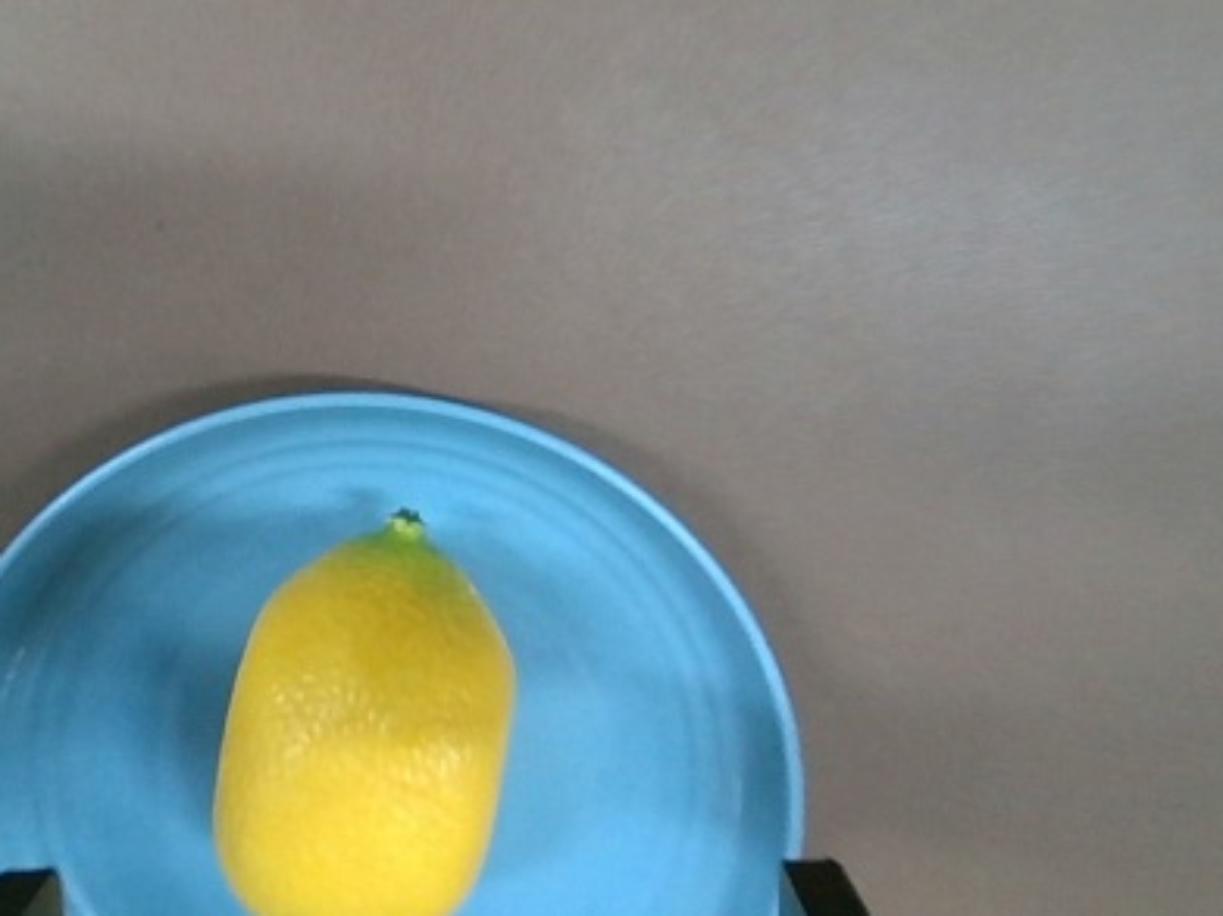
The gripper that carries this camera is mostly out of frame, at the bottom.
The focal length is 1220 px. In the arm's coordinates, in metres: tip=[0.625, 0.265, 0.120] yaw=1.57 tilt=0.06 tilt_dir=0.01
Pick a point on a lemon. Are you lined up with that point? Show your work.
Lemon: at (367, 733)
Going straight down, the gripper lands at: (443, 693)
Error right in the picture ≈ -0.014 m
Error up in the picture ≈ -0.006 m
Picture right, in the arm's axes = (cos(yaw), sin(yaw)) = (cos(1.57), sin(1.57)) = (0.001, 1.000)
Picture up, in the arm's axes = (-sin(yaw), cos(yaw)) = (-1.000, 0.001)
Move = error right · picture right + error up · picture up = -0.014 · (0.001, 1.000) + (-0.006) · (-1.000, 0.001) = (0.006, -0.014) m
Goal = tip + move = (0.625, 0.265) + (0.006, -0.014) = (0.631, 0.251) m
Distance to move = √(0.006² + (-0.014)²) = 0.015 m
Lined up (within 0.02 m)? 0.015 < 0.02, so yes
